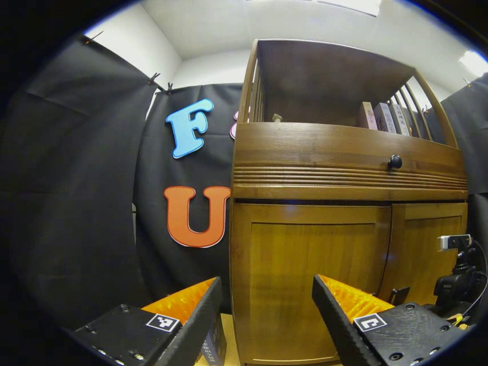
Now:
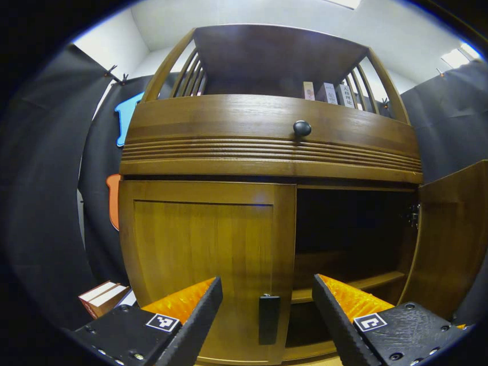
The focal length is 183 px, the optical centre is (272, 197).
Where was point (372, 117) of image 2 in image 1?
[434, 145]
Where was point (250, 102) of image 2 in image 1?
[346, 133]
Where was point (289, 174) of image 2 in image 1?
[386, 199]
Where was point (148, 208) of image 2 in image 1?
[267, 230]
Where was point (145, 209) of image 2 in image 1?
[263, 230]
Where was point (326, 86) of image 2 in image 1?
[381, 106]
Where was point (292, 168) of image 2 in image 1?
[389, 194]
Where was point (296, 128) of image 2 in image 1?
[393, 162]
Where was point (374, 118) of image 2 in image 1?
[435, 146]
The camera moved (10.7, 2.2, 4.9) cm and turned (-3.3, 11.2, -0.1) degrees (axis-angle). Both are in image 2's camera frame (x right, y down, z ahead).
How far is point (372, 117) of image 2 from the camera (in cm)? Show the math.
Match in image 1: (434, 145)
Lens distortion: too large to triangulate
Depth by eye ≈ 26.3 cm
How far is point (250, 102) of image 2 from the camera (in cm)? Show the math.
Match in image 1: (346, 133)
Lens distortion: too large to triangulate
Depth by eye ≈ 23.1 cm
